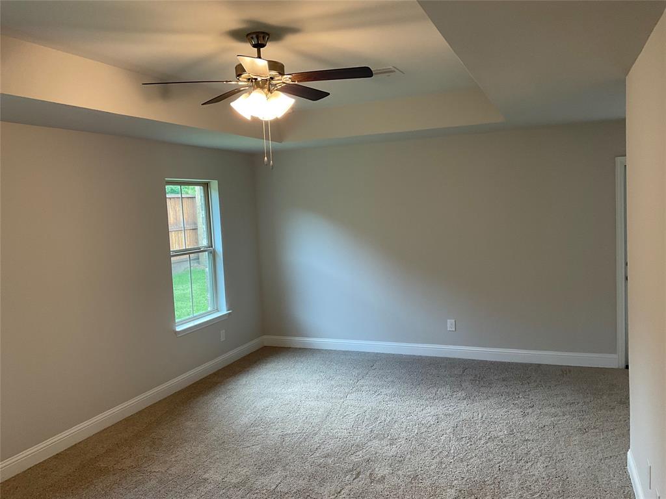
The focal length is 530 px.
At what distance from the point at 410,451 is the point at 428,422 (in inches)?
18.5

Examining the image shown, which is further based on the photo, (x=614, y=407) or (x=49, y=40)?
(x=614, y=407)

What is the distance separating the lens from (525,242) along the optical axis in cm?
502

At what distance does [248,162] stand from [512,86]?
3483 millimetres

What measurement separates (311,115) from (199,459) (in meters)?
3.17

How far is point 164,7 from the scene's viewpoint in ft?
7.80

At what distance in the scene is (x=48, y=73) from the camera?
2.88m

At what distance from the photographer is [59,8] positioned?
2.34m

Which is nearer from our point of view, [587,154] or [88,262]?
[88,262]

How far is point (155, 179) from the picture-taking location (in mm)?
4535

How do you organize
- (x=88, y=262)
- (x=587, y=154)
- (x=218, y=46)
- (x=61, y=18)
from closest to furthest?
(x=61, y=18)
(x=218, y=46)
(x=88, y=262)
(x=587, y=154)

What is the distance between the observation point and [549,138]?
191 inches

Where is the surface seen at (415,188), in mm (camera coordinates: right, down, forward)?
(833, -623, 5371)

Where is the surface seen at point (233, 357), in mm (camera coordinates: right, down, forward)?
(-1049, 1138, 5570)

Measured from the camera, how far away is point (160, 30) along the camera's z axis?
8.81 ft

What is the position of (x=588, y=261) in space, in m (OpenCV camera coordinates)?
(2.33, 0.11, 4.84)

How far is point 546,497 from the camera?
9.26ft

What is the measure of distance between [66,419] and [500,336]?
12.5 ft

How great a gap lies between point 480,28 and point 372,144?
3.52 meters

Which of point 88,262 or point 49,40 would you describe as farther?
point 88,262

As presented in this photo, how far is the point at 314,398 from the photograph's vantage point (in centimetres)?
441

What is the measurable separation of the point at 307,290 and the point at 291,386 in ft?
4.84

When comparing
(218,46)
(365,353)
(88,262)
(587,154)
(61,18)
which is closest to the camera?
(61,18)
